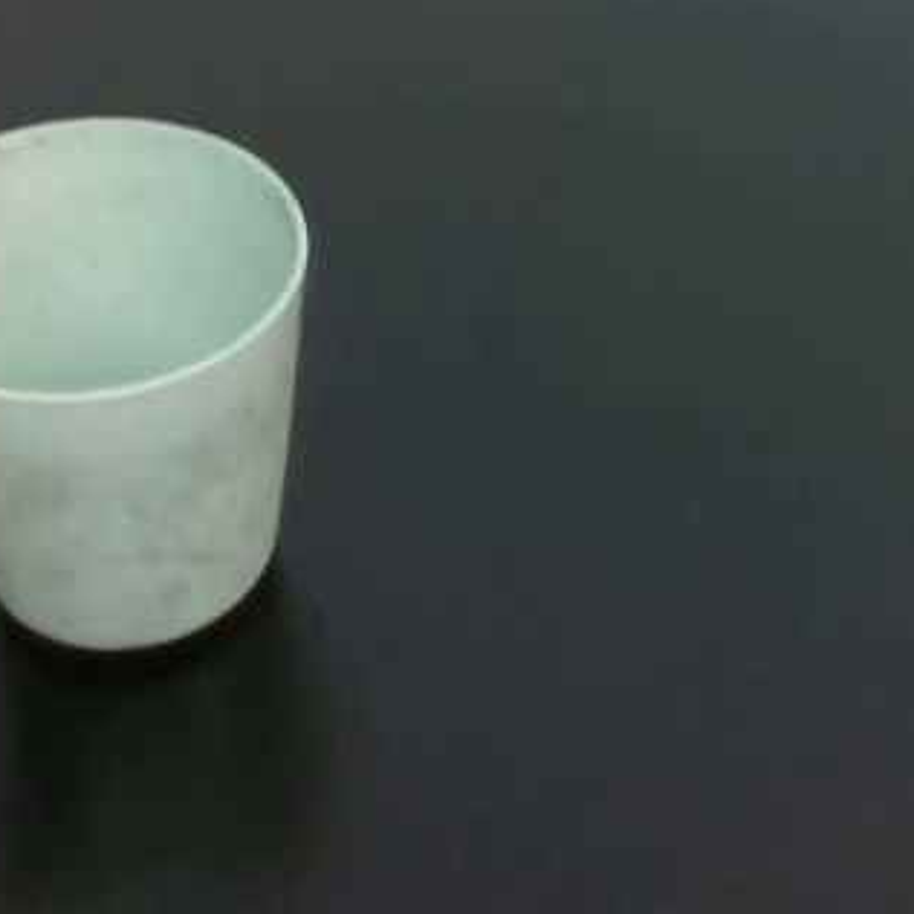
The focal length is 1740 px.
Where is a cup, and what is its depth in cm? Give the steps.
Location: (79, 290)
Edges: (21, 132), (236, 603)
Apparent span = sqrt((236 - 21)**2 + (603 - 132)**2) = 518 px
Actual span ~ 10.7 cm
Distance = focal length * actual span / apparent span = 1740 * 10.7 / 518 = 35.9 cm
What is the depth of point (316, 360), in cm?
43.6
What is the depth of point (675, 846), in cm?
34.5
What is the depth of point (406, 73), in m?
0.532
